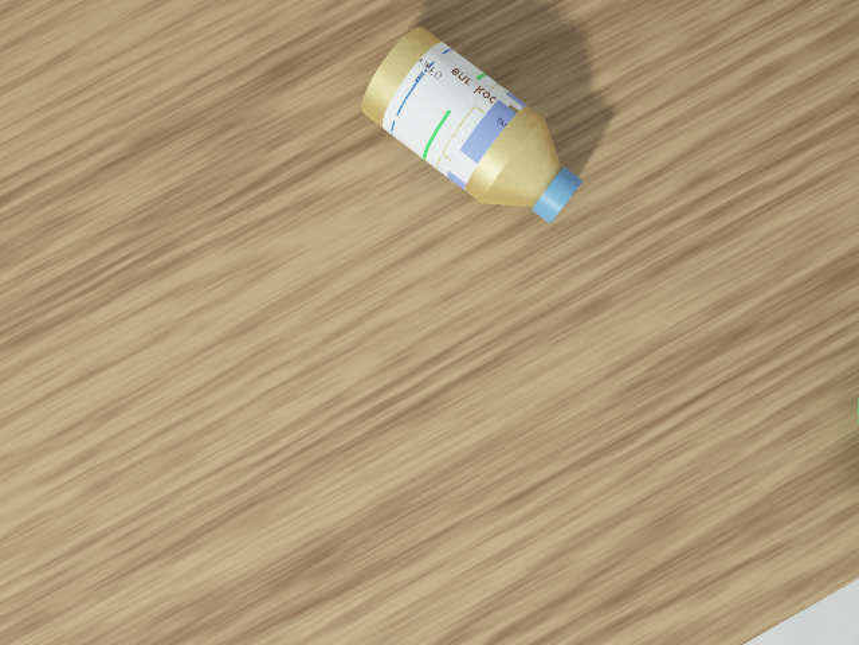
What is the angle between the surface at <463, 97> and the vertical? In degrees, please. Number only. 83
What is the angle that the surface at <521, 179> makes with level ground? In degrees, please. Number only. 43
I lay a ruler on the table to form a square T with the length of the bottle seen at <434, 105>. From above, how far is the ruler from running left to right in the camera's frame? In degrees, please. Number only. 52
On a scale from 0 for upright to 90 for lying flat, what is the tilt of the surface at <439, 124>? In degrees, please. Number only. 59
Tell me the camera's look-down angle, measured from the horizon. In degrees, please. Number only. 85
